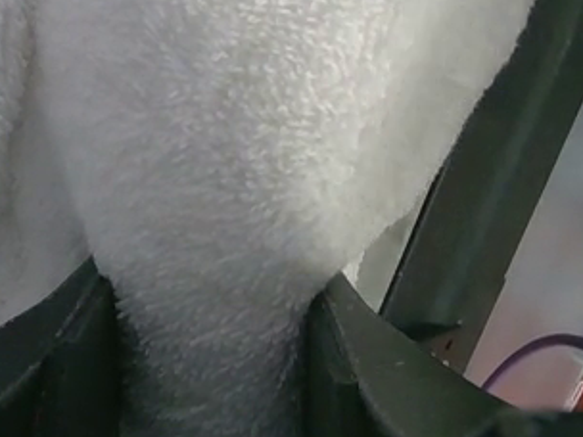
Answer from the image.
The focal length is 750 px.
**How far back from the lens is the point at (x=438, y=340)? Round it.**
Its depth is about 15 in.

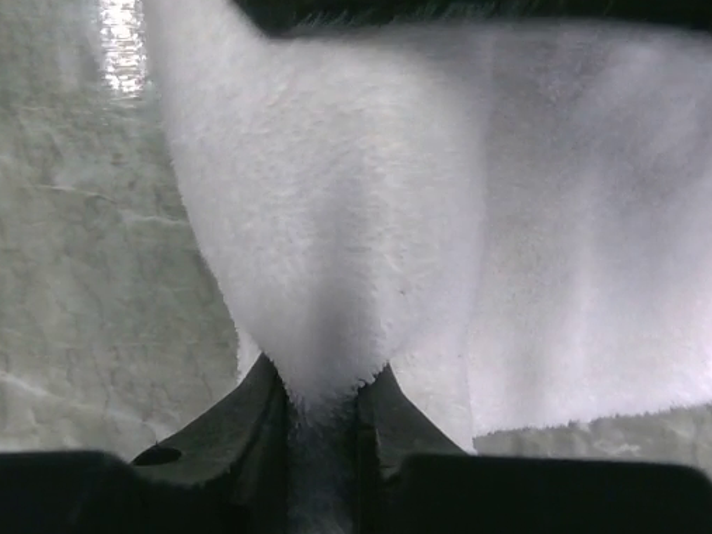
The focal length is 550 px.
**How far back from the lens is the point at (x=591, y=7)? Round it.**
Its depth is about 3 in.

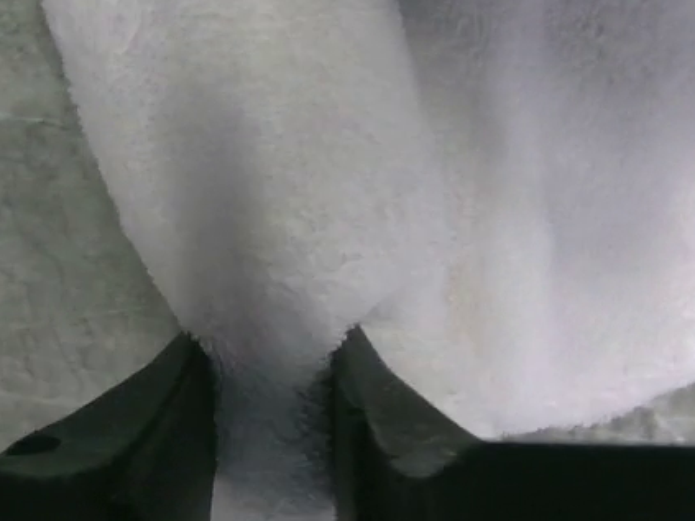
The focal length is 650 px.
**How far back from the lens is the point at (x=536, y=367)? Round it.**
Its depth is about 7 in.

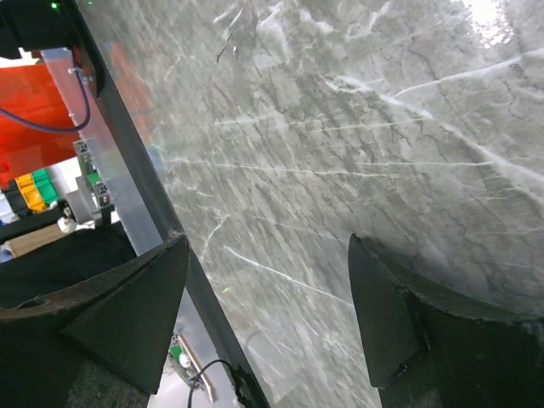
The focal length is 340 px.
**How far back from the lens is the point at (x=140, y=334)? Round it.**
Its depth is about 4 in.

